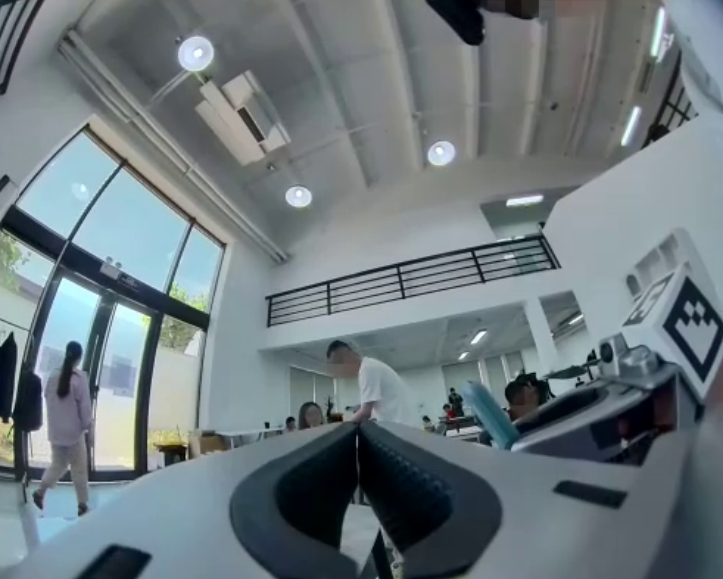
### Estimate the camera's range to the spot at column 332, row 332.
~13.2 ft

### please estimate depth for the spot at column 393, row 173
~17.2 ft

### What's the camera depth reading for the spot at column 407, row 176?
~17.5 ft

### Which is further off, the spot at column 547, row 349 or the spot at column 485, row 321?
The spot at column 485, row 321

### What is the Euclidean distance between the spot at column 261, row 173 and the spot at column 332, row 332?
~12.6 ft

